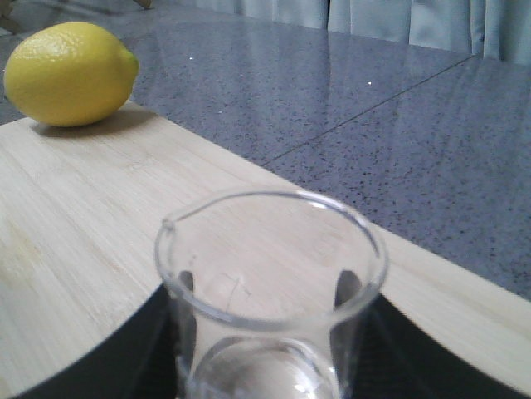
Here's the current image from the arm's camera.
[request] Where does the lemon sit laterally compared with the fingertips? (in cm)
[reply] 11.9 cm to the left
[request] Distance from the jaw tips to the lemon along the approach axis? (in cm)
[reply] about 16.2 cm
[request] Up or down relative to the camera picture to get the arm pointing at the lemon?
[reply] up
